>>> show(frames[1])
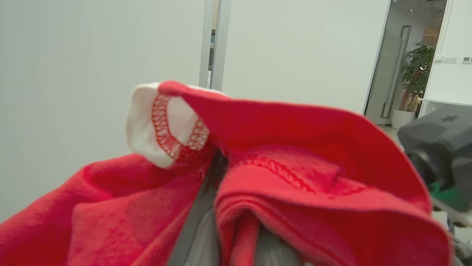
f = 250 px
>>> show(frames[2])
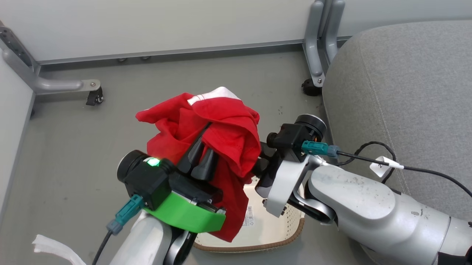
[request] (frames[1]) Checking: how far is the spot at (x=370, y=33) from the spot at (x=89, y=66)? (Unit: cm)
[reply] 139.2 centimetres
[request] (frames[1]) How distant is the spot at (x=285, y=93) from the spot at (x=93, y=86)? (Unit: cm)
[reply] 72.8 centimetres
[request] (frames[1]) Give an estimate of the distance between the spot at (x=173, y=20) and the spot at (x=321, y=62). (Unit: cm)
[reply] 73.8 centimetres
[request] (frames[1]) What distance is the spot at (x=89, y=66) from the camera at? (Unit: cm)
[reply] 59.8 centimetres
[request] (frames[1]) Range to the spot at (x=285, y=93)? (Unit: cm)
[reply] 106.6 centimetres
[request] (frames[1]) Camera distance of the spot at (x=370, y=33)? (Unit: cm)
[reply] 137.7 centimetres
